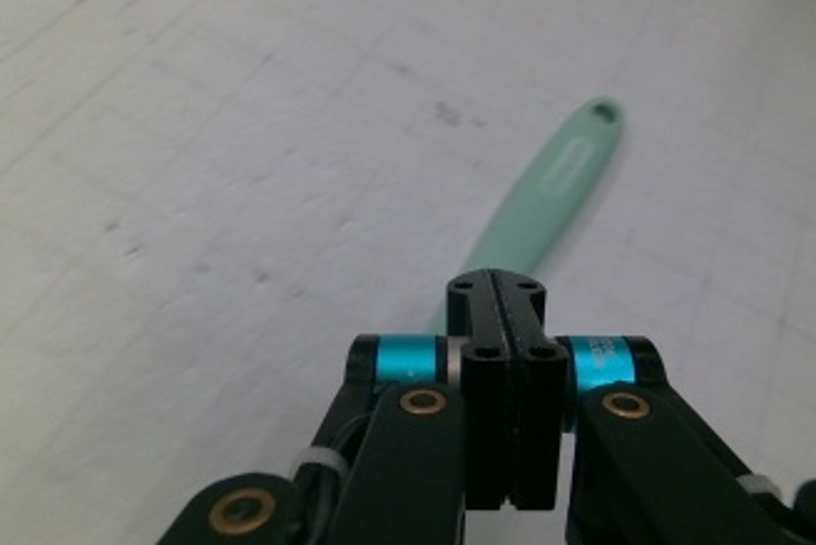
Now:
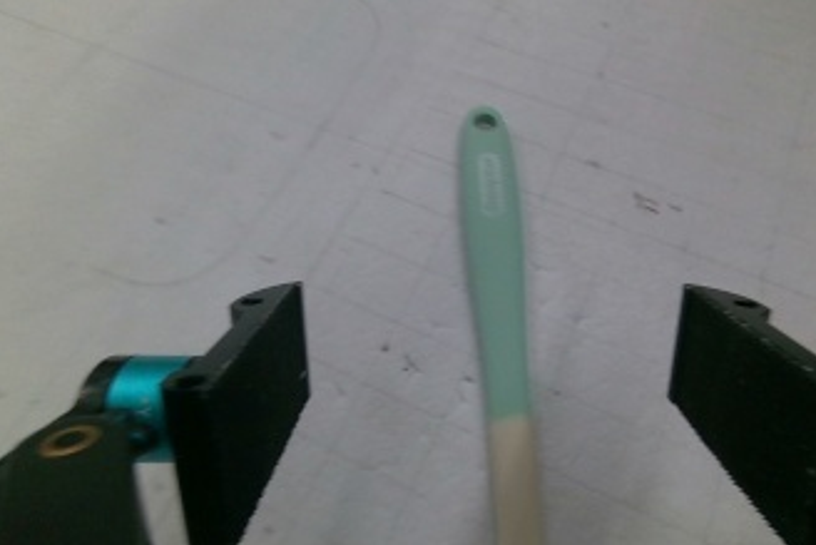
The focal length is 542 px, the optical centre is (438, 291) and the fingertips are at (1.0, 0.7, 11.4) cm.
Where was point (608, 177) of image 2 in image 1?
[413, 84]
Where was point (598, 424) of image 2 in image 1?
[337, 330]
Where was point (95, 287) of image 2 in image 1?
out of view
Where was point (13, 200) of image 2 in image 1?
out of view
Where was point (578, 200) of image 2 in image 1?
[375, 102]
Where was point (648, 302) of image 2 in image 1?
[425, 213]
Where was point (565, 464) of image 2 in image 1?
[290, 368]
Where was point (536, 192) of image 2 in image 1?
[330, 89]
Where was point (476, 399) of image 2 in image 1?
[204, 291]
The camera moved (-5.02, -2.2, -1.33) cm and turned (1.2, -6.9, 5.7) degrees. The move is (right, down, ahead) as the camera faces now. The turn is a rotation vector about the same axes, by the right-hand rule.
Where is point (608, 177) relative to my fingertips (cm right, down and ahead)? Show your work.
In image 1: (413, 84)
Lens distortion: small
Without the rotation = (413, 84) rotated by (-1.2, 6.9, -5.7) degrees = (458, 97)
Parallax in x = 458 - 608 = -150 px
Pixels from centre = 458 - 438 = 20 px
Depth = (focal length * move right - pixels from centre * move ahead) / parallax = (542 * (-5.02) - 20 * (-1.33)) / (-150) = (-2720.84 - (-26.6)) / (-150) = -2694.24 / (-150) = 18.0 cm
Right of the camera = (x - centre x) * depth / focal length = (608 - 438) * 18.0 / 542 = 5.6 cm
Down from the camera = (y - centre y) * depth / focal length = (177 - 291) * 18.0 / 542 = -3.8 cm
From the fingertips = (right, down, depth) - fingertips = (5.6, -3.8, 18.0) - (1.0, 0.7, 11.4) = (4.6, -4.5, 6.6) cm
Is that point where the fingertips would close? no
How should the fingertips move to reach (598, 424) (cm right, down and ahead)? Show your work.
In image 1: (337, 330)
Lens distortion: small
Without the rotation = (337, 330) rotated by (-1.2, 6.9, -5.7) degrees = (408, 347)
Parallax in x = 408 - 598 = -190 px
Pixels from centre = 408 - 438 = -30 px
Depth = (focal length * move right - pixels from centre * move ahead) / parallax = (542 * (-5.02) - (-30) * (-1.33)) / (-190) = (-2720.84 - 39.9) / (-190) = -2760.74 / (-190) = 14.5 cm
Right of the camera = (x - centre x) * depth / focal length = (598 - 438) * 14.5 / 542 = 4.3 cm
Down from the camera = (y - centre y) * depth / focal length = (424 - 291) * 14.5 / 542 = 3.6 cm
From the fingertips = (right, down, depth) - fingertips = (4.3, 3.6, 14.5) - (1.0, 0.7, 11.4) = (3.3, 2.9, 3.1) cm
Is that point where the fingertips would close? no
